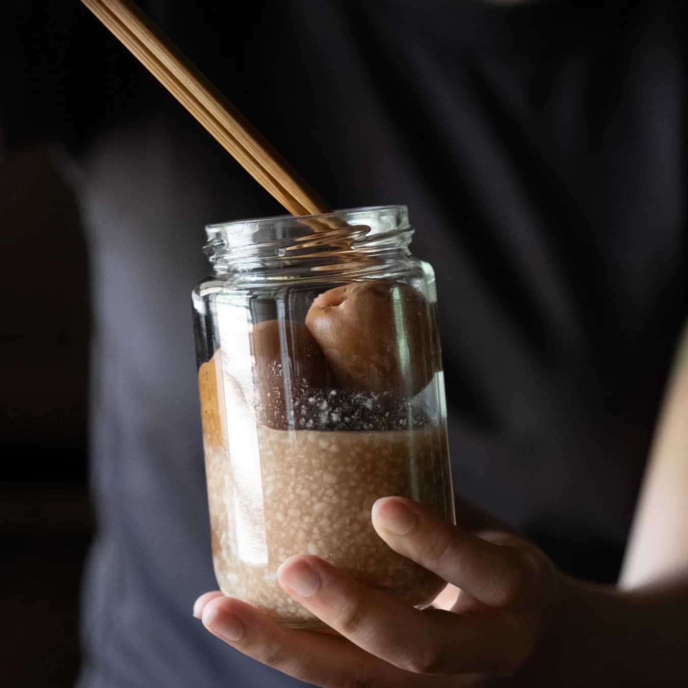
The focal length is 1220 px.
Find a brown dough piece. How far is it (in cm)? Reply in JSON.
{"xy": [377, 336], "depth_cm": 35.9}
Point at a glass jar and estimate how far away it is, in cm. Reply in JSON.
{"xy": [320, 398], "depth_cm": 35.7}
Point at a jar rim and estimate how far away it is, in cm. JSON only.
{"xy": [308, 238], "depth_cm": 36.7}
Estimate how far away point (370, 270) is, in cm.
37.7
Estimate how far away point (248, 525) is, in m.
0.37
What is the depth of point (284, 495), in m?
0.36
